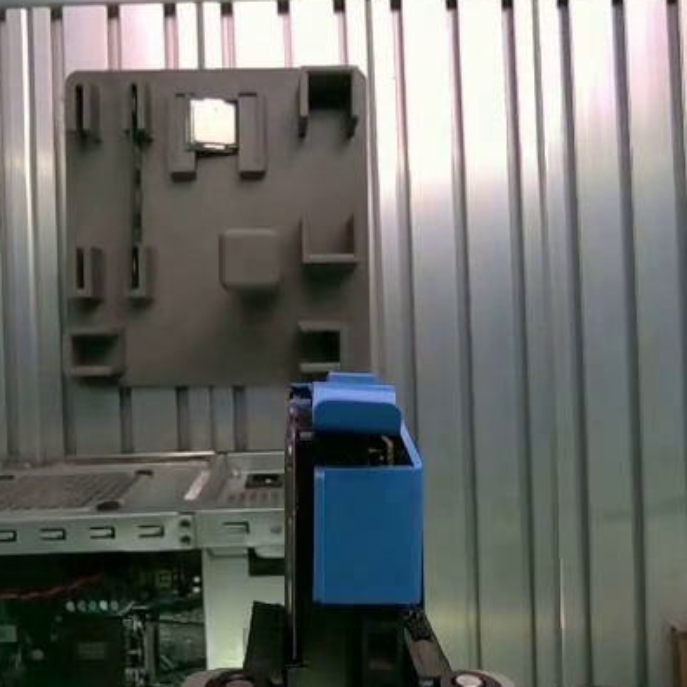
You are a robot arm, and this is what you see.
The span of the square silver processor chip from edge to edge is 31 millimeters.
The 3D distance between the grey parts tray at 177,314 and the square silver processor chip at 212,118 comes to 134 millimeters.
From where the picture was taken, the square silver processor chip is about 459 millimeters away.
